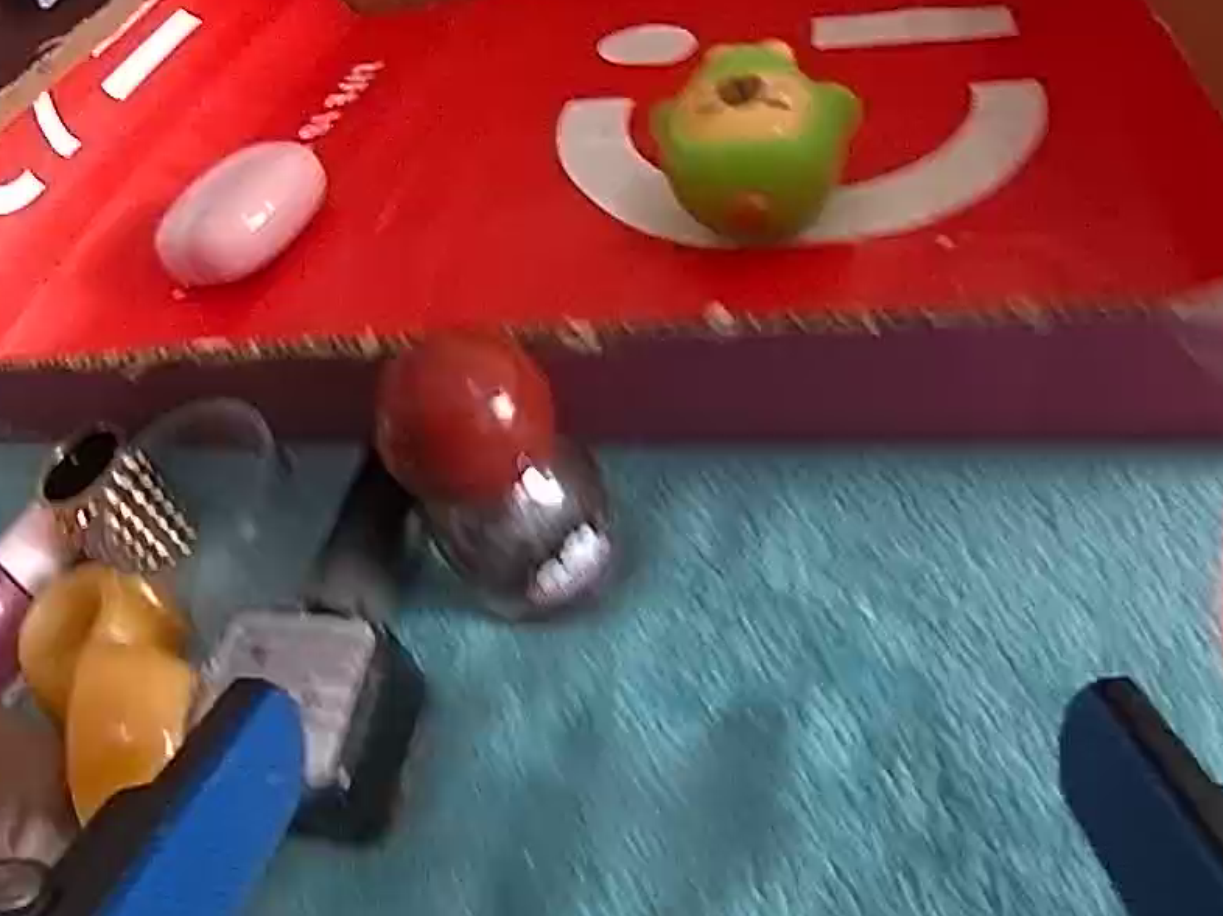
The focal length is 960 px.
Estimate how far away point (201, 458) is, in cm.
20.2
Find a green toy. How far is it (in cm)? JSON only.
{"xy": [750, 142], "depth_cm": 19.3}
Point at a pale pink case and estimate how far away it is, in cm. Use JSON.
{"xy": [240, 220], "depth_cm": 23.5}
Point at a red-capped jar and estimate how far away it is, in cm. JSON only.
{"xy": [492, 479], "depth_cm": 13.3}
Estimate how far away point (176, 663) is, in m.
0.14
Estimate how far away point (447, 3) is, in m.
0.38
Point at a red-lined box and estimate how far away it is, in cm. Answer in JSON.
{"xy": [1219, 0], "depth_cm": 15.9}
